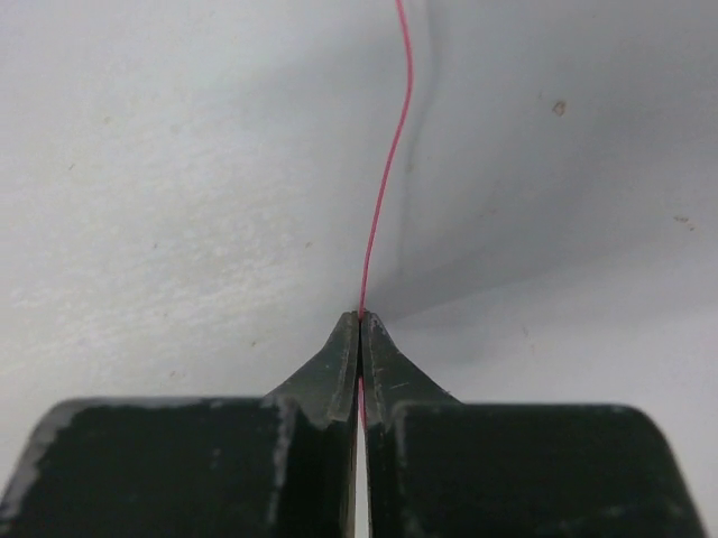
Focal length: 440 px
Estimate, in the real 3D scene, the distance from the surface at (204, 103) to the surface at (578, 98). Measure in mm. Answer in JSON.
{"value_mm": 111}
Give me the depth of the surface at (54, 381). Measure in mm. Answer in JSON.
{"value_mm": 162}
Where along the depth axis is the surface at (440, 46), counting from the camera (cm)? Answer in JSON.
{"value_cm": 12.4}
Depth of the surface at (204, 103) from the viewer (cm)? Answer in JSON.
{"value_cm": 12.9}
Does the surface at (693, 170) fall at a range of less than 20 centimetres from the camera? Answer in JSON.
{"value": true}
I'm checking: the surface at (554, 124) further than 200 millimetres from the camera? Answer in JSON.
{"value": false}
